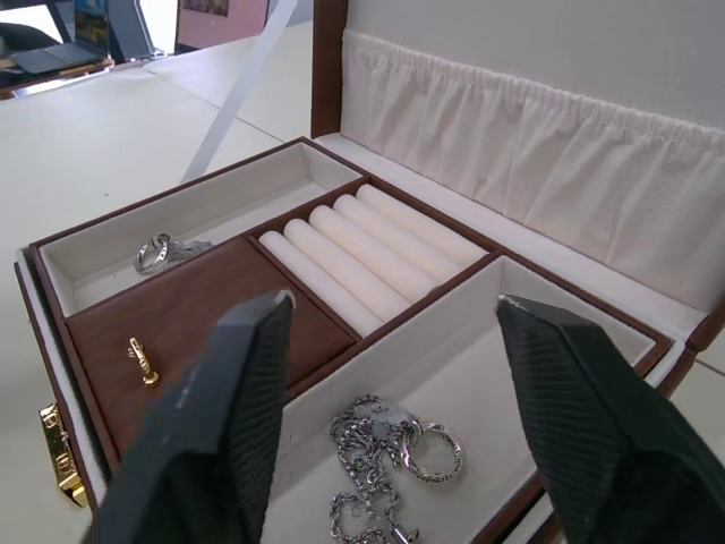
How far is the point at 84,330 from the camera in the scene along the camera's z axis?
6.50 inches

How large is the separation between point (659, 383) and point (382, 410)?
89 mm

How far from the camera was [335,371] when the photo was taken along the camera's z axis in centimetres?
14.1

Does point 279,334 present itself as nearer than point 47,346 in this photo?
Yes

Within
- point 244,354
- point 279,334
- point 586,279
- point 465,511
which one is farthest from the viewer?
point 586,279

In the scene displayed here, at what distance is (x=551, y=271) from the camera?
0.609 ft

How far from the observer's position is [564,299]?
16.7cm

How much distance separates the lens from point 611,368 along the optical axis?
0.07 m

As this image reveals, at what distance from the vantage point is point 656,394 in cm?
6.5

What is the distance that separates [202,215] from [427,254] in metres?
0.13

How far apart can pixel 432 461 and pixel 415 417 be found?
0.046ft

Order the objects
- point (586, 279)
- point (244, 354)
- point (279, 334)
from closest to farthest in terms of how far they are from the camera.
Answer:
1. point (244, 354)
2. point (279, 334)
3. point (586, 279)

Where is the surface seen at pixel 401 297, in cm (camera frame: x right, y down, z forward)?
(1.6, 1.1, 17.5)

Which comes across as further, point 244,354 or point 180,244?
point 180,244

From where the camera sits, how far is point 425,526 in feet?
0.40

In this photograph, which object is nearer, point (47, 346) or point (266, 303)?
point (266, 303)

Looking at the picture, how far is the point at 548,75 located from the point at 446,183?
7.4 centimetres

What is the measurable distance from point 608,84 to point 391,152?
0.406 feet

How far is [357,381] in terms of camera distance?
0.476 ft

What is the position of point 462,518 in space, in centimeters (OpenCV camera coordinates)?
(2.8, 6.9, 12.2)

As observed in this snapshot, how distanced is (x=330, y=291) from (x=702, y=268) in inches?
5.57

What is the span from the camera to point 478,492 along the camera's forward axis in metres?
0.13

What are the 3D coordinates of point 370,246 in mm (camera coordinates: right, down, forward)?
(5, -10, 198)
